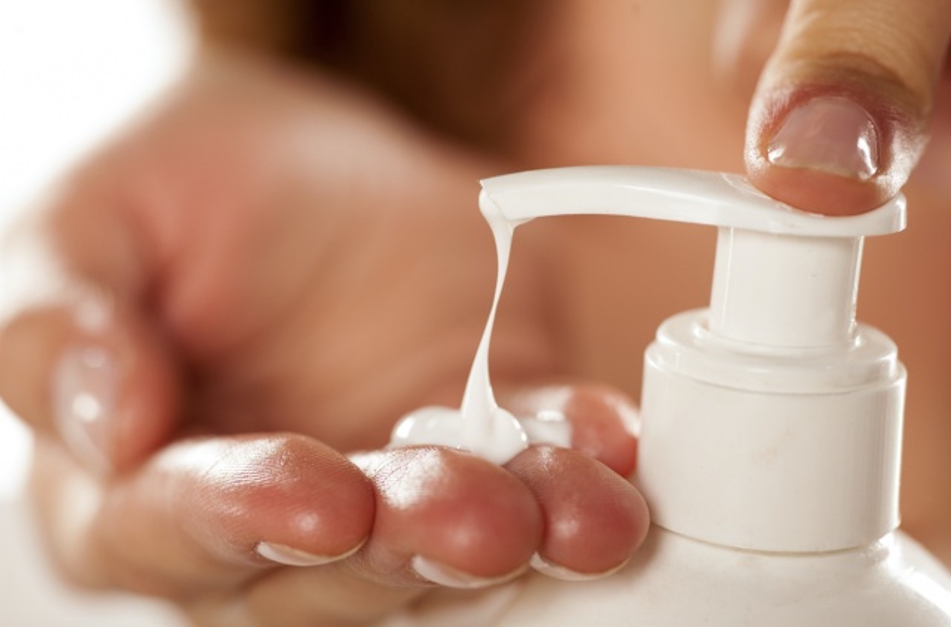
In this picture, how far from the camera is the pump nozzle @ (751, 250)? Estimated at 0.193 metres.
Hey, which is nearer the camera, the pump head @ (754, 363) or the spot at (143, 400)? The closer one is the pump head @ (754, 363).
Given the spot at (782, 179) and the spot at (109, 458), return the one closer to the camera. The spot at (782, 179) sits closer.
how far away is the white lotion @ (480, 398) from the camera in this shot That's 0.206 metres.
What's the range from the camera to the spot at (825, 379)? Approximately 0.192 metres.
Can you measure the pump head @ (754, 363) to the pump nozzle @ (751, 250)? Best guess: 0.012 metres.
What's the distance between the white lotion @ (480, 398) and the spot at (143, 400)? Roughly 0.074 metres in a straight line.
